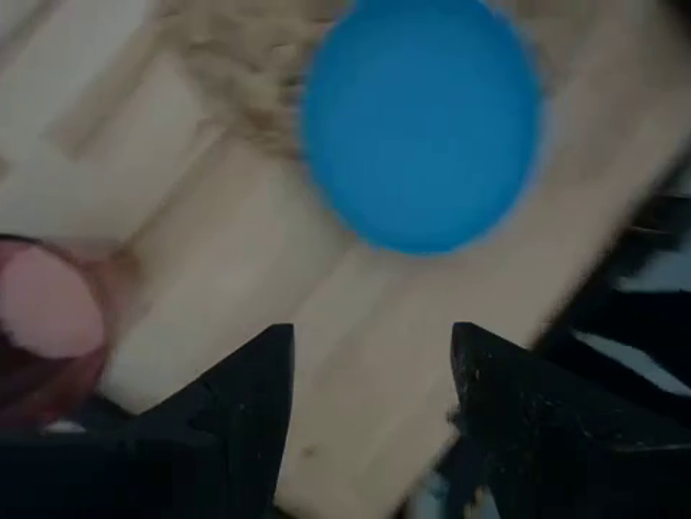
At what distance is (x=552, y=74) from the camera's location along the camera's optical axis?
16.38 inches

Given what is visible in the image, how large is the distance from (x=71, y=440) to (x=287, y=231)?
1.150 feet

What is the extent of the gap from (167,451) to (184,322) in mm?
349

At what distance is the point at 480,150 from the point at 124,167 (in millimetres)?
281

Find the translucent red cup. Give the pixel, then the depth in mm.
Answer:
(3, 330), 335 mm

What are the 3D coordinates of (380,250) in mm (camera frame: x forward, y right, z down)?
(406, 30, -8)

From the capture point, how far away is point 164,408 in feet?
0.209

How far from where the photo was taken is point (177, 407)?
0.064 meters

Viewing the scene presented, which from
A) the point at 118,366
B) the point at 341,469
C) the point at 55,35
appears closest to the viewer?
the point at 55,35

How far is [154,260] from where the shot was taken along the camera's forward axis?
0.358 metres

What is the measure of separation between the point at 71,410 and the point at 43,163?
0.180 metres

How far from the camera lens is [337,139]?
0.355m

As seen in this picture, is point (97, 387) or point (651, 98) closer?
point (97, 387)

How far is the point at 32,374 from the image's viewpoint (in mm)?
330

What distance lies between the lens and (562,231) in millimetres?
448

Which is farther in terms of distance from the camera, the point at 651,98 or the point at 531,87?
the point at 651,98

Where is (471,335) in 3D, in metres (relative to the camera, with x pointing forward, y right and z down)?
(0.096, 0.026, 0.016)

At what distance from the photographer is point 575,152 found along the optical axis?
438mm
